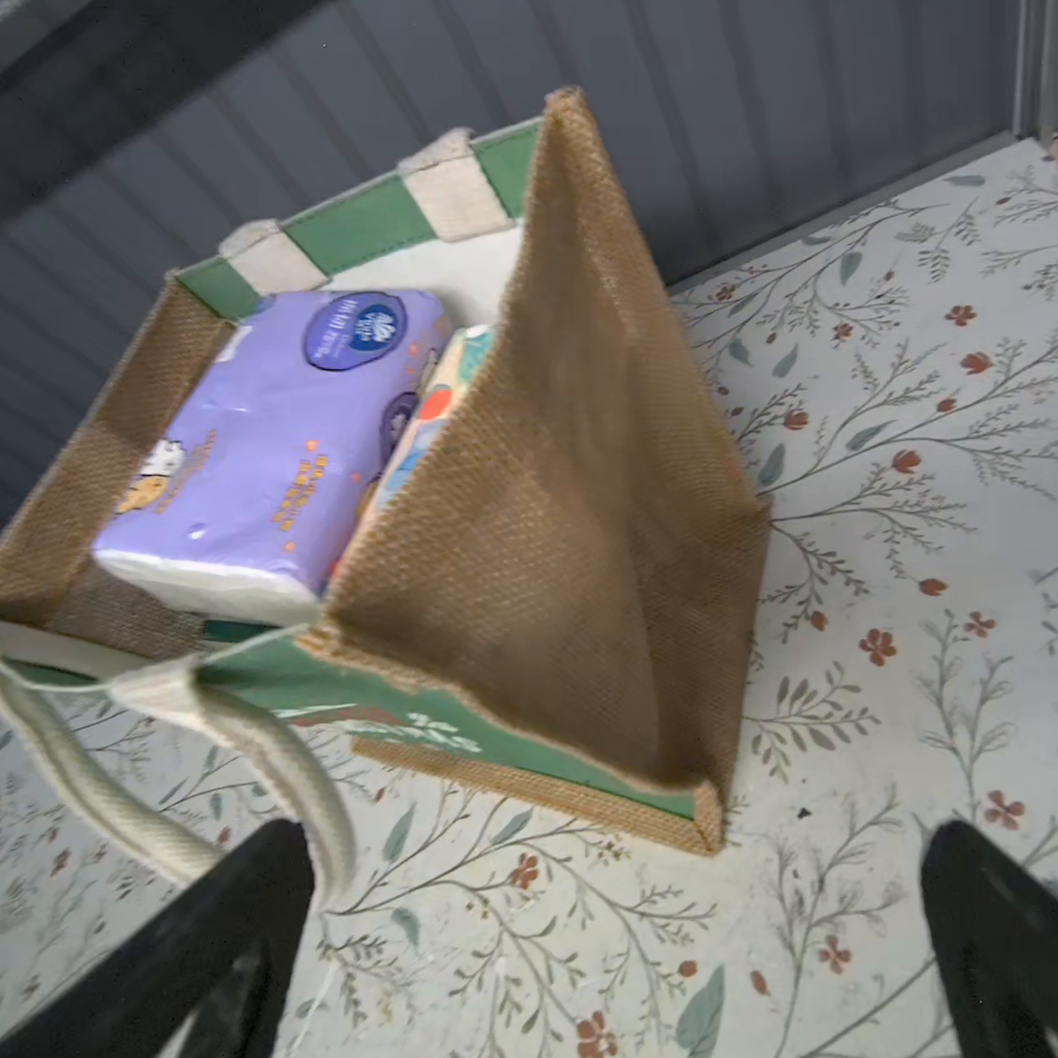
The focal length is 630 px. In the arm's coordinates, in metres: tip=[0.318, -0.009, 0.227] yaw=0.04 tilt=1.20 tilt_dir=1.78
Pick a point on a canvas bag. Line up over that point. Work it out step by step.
Canvas bag: at (529, 642)
Where the gripper would land: (845, 989)
Error right in the picture ≈ -0.051 m
Error up in the picture ≈ 0.066 m
Picture right, in the arm's axes = (cos(yaw), sin(yaw)) = (cos(0.04), sin(0.04)) = (0.999, 0.040)
Picture up, in the arm's axes = (-sin(yaw), cos(yaw)) = (-0.040, 0.999)
Move = error right × picture right + error up × picture up = -0.051 × (0.999, 0.040) + 0.066 × (-0.040, 0.999) = (-0.054, 0.064) m
Goal = tip + move = (0.318, -0.009) + (-0.054, 0.064) = (0.264, 0.055) m
Distance to move = √((-0.054)² + 0.064²) = 0.084 m
Lined up to begin with (within 0.02 m)? 0.084 ≥ 0.02, so no
